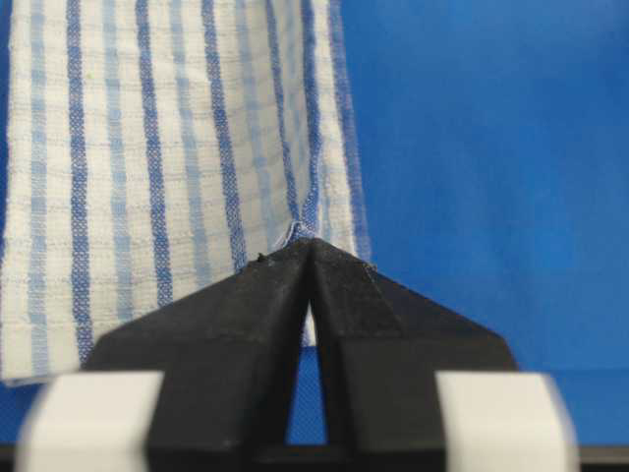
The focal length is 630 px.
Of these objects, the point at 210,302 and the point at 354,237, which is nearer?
the point at 210,302

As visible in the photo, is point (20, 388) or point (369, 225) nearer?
point (20, 388)

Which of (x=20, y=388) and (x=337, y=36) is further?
(x=337, y=36)

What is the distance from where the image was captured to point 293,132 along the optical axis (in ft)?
0.807

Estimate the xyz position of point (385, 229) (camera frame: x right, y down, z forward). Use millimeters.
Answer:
(33, -1, 248)

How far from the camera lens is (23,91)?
0.761 feet

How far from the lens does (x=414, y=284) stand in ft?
0.795

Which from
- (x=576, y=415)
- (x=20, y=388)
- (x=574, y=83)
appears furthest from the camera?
(x=574, y=83)

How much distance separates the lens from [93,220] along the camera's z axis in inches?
8.71

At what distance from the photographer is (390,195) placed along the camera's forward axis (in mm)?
255

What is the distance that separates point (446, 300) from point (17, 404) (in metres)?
0.156

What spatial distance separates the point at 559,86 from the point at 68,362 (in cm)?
24.6

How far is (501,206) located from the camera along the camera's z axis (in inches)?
10.41

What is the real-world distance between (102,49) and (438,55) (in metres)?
0.148

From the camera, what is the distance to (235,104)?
25.4cm

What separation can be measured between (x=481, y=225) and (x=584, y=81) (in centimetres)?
10.3

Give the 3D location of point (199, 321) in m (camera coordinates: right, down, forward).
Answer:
(-0.015, 0.012, 0.087)

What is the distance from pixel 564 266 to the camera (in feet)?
0.853

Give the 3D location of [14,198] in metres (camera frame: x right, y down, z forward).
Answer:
(-0.100, -0.012, 0.214)

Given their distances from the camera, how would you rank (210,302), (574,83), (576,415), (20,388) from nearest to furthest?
1. (210,302)
2. (20,388)
3. (576,415)
4. (574,83)

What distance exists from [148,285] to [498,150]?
160 millimetres

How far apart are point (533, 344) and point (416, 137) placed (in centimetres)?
9.7

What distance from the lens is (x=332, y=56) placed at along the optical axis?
0.273 m
